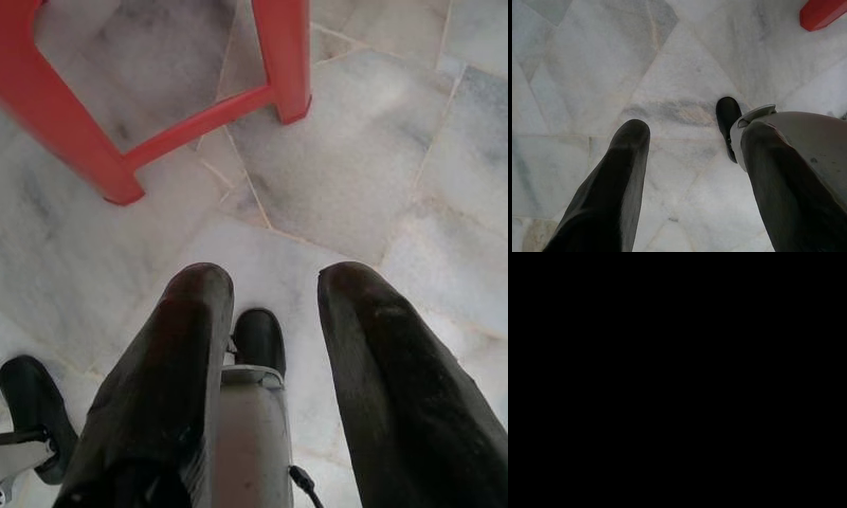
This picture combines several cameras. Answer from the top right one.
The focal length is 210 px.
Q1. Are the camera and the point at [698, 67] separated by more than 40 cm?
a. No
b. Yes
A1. b

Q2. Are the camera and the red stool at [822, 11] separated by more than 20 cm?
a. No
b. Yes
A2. b

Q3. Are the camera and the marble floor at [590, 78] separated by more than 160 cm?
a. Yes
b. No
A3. b

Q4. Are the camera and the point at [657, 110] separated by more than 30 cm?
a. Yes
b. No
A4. a

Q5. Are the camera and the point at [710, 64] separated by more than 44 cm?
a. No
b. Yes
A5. b

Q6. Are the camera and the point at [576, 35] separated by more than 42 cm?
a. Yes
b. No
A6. a

